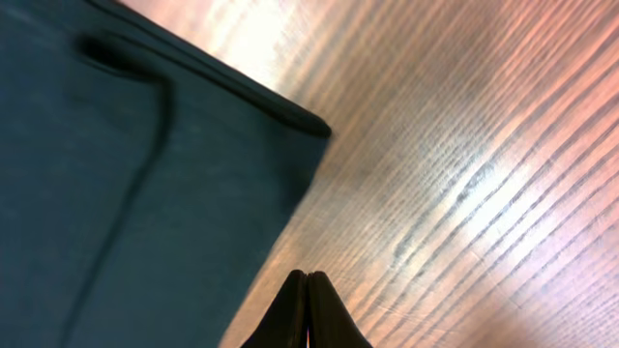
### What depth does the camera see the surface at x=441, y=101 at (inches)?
5.7in

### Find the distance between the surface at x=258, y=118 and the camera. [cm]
15.6cm

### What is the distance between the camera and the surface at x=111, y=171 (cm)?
17.3cm

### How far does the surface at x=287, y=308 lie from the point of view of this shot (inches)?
2.7in

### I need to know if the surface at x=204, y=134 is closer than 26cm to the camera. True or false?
True

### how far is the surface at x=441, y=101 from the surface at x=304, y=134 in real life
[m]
0.067m

